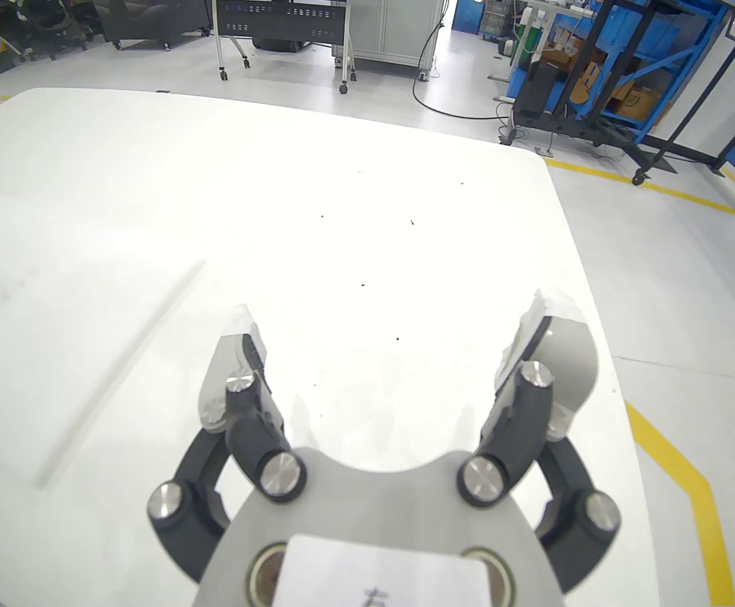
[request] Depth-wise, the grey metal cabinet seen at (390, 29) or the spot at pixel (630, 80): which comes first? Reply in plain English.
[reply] Comparing the grey metal cabinet seen at (390, 29) and the spot at pixel (630, 80), the smaller distance from the camera belongs to the spot at pixel (630, 80).
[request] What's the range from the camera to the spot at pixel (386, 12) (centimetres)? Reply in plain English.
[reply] The depth of the spot at pixel (386, 12) is 219 centimetres.
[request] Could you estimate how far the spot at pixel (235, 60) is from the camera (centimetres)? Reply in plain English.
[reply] Relative to the camera, the spot at pixel (235, 60) sits at a depth of 231 centimetres.
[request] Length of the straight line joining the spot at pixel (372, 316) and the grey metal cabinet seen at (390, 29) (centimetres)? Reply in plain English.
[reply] distance from the spot at pixel (372, 316) to the grey metal cabinet seen at (390, 29) is roughly 308 centimetres
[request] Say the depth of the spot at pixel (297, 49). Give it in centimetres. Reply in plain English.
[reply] The spot at pixel (297, 49) is at a depth of 246 centimetres.
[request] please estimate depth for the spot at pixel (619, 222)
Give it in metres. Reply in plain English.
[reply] The spot at pixel (619, 222) lies at roughly 1.28 metres from the camera.
